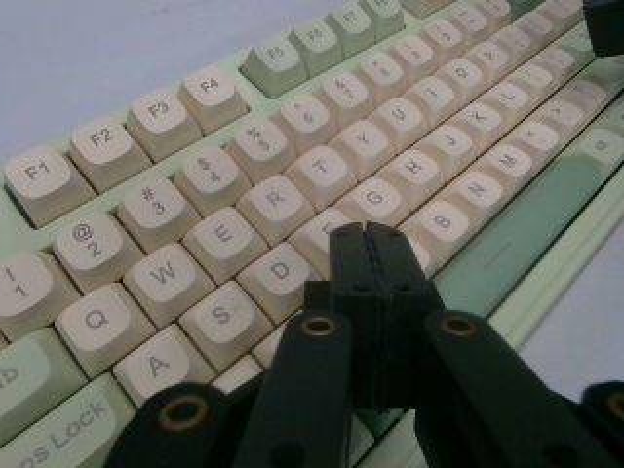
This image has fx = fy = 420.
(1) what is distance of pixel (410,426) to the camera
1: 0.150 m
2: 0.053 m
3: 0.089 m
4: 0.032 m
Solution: 3
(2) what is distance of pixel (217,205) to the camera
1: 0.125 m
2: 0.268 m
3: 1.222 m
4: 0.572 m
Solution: 1
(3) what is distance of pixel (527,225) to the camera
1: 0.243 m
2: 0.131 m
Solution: 2
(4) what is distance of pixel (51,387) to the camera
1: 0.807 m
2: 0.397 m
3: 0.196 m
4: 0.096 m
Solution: 4
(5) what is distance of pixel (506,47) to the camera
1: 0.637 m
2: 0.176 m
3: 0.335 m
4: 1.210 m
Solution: 2
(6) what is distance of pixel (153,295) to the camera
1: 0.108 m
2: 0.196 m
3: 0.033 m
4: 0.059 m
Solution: 1
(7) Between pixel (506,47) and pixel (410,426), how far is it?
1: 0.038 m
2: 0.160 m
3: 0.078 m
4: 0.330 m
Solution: 2
